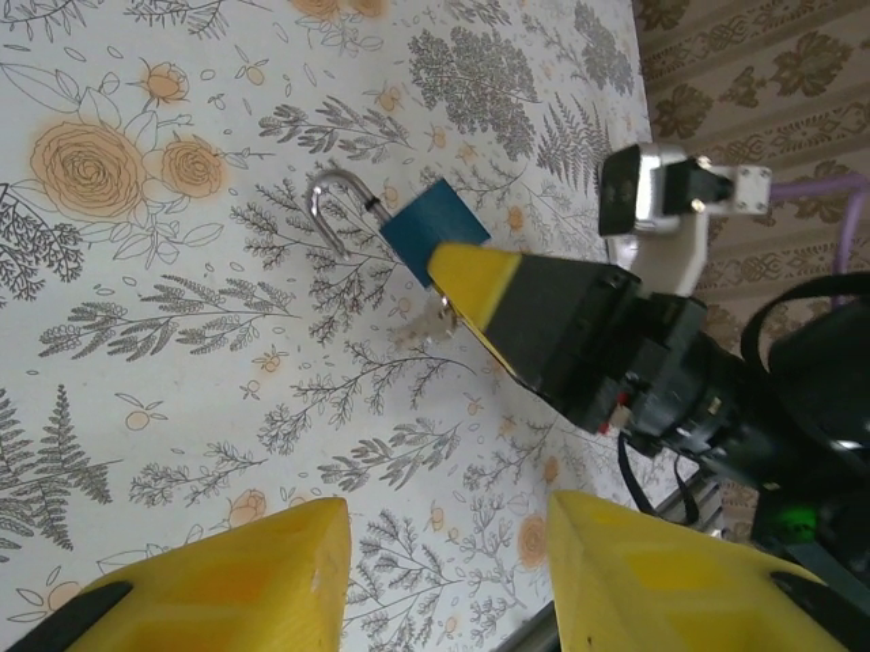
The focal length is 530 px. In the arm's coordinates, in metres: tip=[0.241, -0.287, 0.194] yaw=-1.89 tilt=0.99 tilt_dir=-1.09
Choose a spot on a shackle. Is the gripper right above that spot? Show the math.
Shackle: at (336, 209)
Where the gripper would land: (131, 471)
Gap right in the image ≈ 0.091 m
Gap up in the image ≈ 0.139 m
Image right, in the arm's axes = (cos(yaw), sin(yaw)) = (cos(-1.89), sin(-1.89)) = (-0.314, -0.949)
Image up, in the arm's axes = (-sin(yaw), cos(yaw)) = (0.949, -0.314)
Move = gap right × image right + gap up × image up = 0.091 × (-0.314, -0.949) + 0.139 × (0.949, -0.314) = (0.103, -0.130) m
New position = tip + move = (0.241, -0.287) + (0.103, -0.130) = (0.344, -0.417) m
Length of the move = √(0.103² + (-0.130)²) = 0.166 m
Lined up (within 0.02 m)? 0.166 ≥ 0.02, so no
